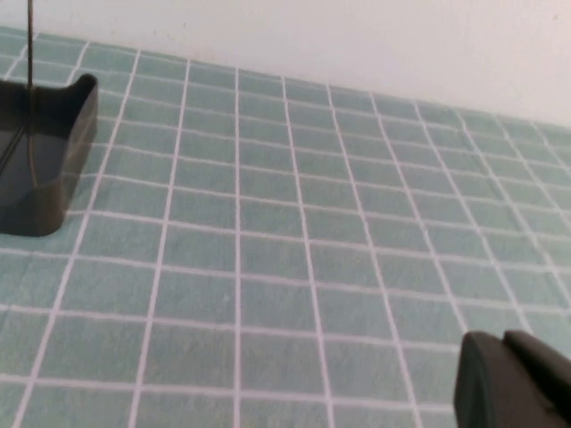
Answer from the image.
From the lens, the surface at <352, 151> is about 478 mm away.
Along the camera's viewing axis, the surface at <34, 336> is 270 mm out.
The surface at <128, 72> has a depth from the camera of 495 mm.
